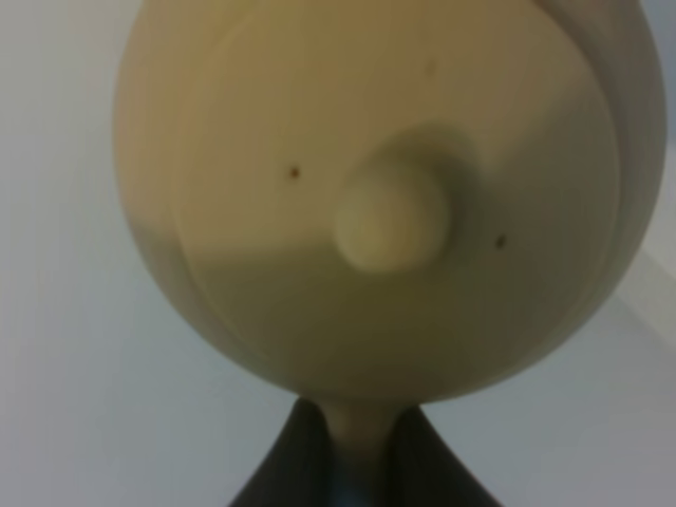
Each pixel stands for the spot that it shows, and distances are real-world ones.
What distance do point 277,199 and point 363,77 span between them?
0.02 m

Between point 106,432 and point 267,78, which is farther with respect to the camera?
point 106,432

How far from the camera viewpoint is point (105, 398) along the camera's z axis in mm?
233

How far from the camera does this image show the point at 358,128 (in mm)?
87

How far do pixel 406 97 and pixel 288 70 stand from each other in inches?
0.64

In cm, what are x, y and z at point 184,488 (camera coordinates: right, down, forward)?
(-5.8, 9.1, 24.8)

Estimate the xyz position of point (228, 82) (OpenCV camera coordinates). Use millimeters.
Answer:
(-15, -23, 89)

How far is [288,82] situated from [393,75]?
0.55 inches

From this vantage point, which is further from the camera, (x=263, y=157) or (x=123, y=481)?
(x=123, y=481)

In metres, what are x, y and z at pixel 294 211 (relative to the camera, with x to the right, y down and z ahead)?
(-0.006, -0.006, 0.091)

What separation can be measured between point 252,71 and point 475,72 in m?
0.03

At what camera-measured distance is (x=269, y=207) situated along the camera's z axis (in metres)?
0.09

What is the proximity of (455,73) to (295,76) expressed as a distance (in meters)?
0.02

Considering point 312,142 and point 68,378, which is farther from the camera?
point 68,378

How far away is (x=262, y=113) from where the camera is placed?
3.48 inches

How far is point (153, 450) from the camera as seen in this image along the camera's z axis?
0.24 meters

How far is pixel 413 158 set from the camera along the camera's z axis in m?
0.09

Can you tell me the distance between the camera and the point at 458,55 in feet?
0.28

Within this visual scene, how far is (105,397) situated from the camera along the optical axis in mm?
233

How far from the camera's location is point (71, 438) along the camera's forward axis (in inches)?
9.39
